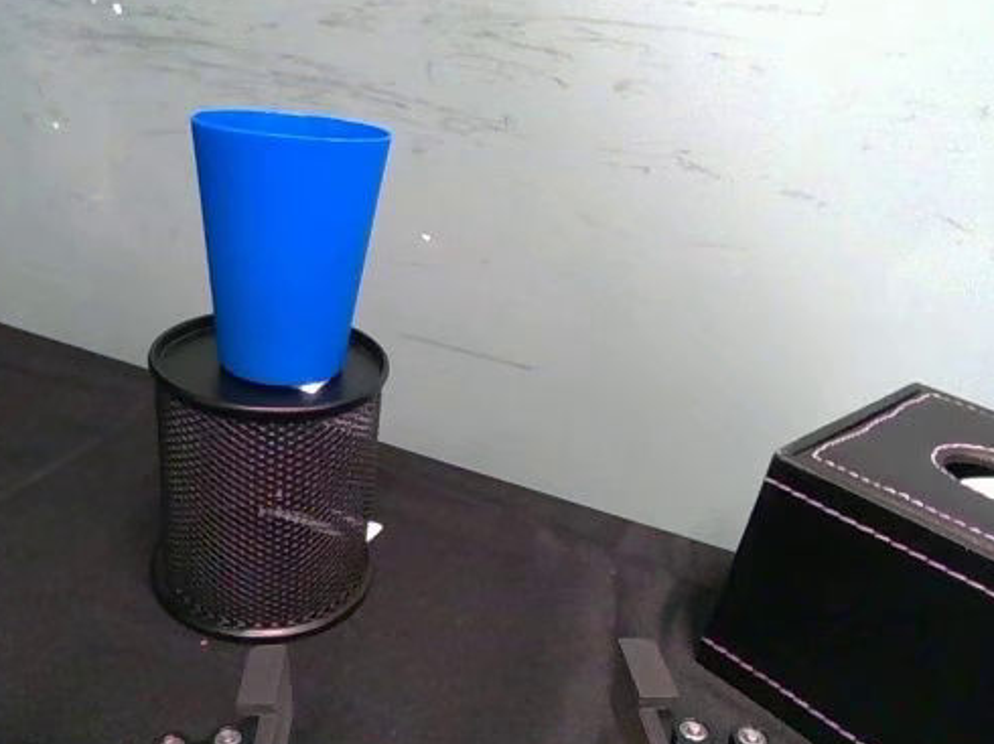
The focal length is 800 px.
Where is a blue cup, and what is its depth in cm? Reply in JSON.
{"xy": [289, 181], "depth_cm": 22.9}
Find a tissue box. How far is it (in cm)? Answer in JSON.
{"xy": [879, 617], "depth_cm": 25.2}
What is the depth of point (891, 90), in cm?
49.0
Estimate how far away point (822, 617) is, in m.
0.27
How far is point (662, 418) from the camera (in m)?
0.64
